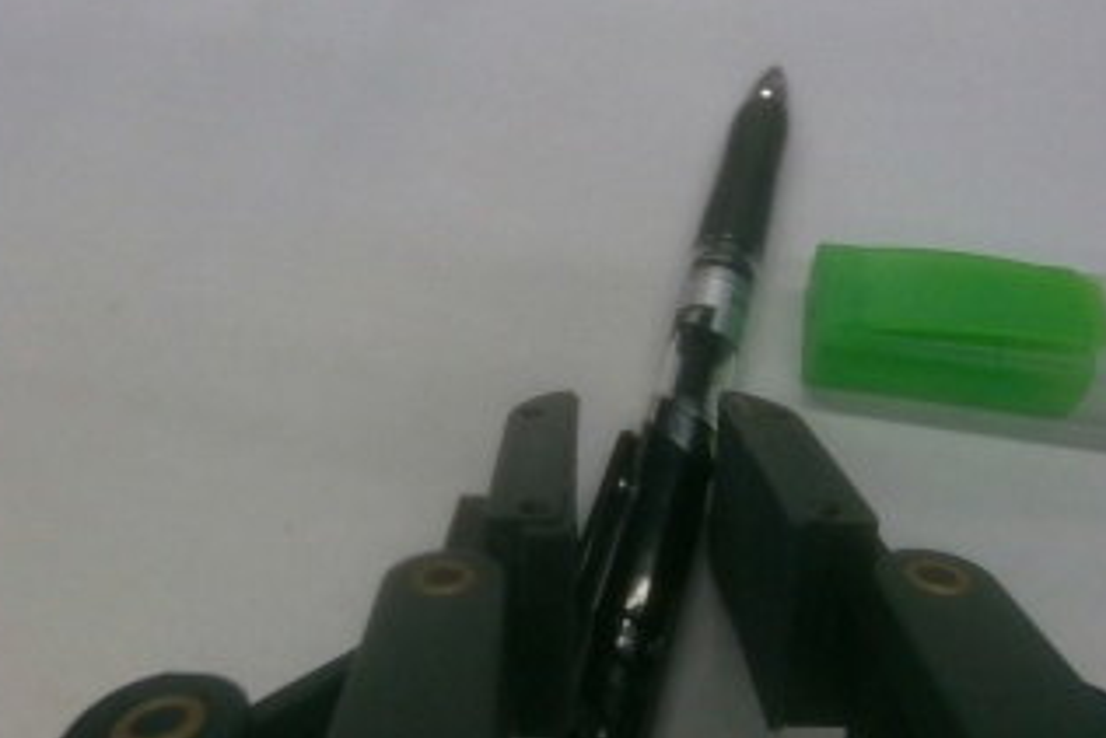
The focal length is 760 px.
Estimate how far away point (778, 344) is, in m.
0.129
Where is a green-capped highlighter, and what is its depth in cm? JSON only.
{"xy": [946, 327], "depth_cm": 11.2}
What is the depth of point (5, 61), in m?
0.180
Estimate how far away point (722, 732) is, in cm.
9.8
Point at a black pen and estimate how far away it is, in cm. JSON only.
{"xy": [642, 533], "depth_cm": 9.0}
